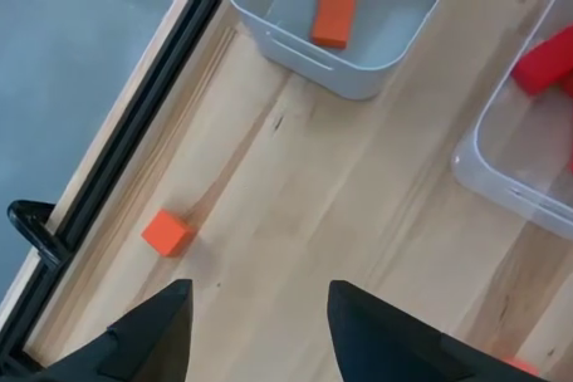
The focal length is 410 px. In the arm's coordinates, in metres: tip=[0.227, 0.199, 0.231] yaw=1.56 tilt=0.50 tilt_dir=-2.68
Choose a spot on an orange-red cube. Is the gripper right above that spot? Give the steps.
Orange-red cube: pixel (166, 233)
Going straight down, the gripper lands at: (313, 278)
Error right in the picture ≈ -0.121 m
Error up in the picture ≈ 0.040 m
Picture right, in the arm's axes = (cos(yaw), sin(yaw)) = (cos(1.56), sin(1.56)) = (0.011, 1.000)
Picture up, in the arm's axes = (-sin(yaw), cos(yaw)) = (-1.000, 0.011)
Move = error right · picture right + error up · picture up = -0.121 · (0.011, 1.000) + 0.040 · (-1.000, 0.011) = (-0.041, -0.121) m
Goal = tip + move = (0.227, 0.199) + (-0.041, -0.121) = (0.186, 0.078) m
Distance to move = √((-0.041)² + (-0.121)²) = 0.128 m
Lined up (within 0.02 m)? 0.128 ≥ 0.02, so no
